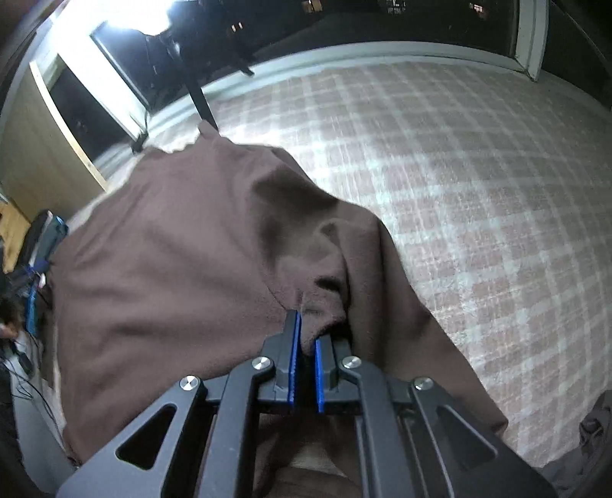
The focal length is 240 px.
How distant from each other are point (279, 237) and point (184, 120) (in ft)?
1.219

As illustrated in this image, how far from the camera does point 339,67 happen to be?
29.4 centimetres

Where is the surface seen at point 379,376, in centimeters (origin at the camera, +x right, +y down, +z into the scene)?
(2.5, 4.2, 7.1)

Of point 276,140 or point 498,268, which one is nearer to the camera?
point 498,268

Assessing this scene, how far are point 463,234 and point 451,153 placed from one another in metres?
0.091

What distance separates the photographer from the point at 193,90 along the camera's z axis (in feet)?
0.755

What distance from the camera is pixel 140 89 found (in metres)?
0.318

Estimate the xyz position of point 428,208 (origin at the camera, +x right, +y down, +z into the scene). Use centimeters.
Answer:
(9.9, -3.7, 17.2)

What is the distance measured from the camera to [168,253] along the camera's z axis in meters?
0.189

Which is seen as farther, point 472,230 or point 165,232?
point 165,232

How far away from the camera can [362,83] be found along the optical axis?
10.32 inches

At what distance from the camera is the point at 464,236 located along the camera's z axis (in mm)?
155

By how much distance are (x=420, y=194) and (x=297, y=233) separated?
0.361ft

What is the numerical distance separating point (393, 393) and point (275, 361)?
0.045m

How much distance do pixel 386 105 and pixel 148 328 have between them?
1.134 ft

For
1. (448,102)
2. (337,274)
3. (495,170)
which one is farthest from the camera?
(448,102)

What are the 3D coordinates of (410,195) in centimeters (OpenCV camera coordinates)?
(8.7, -4.8, 18.0)

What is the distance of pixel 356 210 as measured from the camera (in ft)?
0.516

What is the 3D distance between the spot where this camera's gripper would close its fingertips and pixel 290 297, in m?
0.018

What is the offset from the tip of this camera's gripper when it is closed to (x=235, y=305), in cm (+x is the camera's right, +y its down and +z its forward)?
(-5.1, -0.1, 2.9)

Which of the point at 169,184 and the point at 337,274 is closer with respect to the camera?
the point at 337,274

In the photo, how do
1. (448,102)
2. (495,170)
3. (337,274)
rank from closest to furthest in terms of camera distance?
(337,274), (495,170), (448,102)

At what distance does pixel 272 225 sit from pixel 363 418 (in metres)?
0.135

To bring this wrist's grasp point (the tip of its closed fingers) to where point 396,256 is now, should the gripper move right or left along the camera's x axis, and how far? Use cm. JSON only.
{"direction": "right", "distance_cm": 5.7}

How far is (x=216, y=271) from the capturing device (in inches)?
6.63

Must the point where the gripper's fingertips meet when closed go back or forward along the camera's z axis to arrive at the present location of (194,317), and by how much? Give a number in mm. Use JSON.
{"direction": "forward", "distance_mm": 31}

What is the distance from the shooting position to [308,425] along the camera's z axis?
12.0cm
